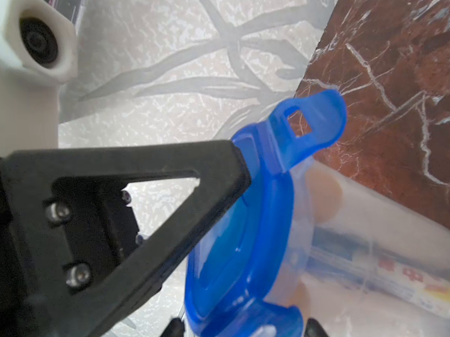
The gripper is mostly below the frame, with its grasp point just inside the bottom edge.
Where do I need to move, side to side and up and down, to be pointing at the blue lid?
Shift it 0.2 inches left and 0.4 inches up.
